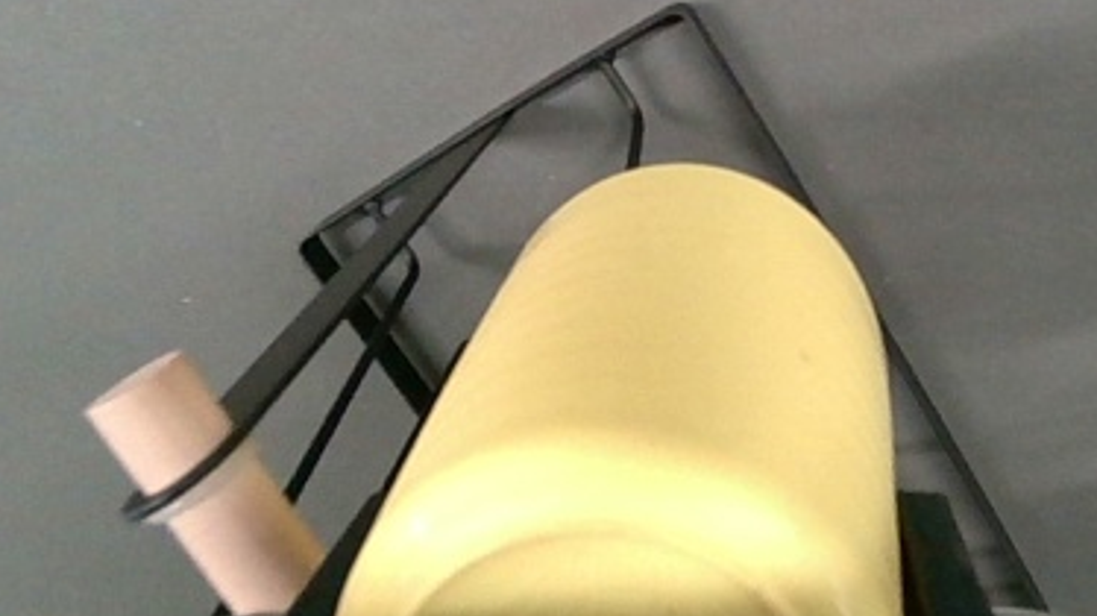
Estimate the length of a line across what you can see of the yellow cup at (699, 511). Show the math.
Real span ≈ 5.6 cm
Edges: (379, 511), (896, 511)
Span in the image = 896 - 379 = 517 px
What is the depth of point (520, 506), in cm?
10.9
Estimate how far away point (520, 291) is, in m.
0.157
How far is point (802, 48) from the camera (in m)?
0.312
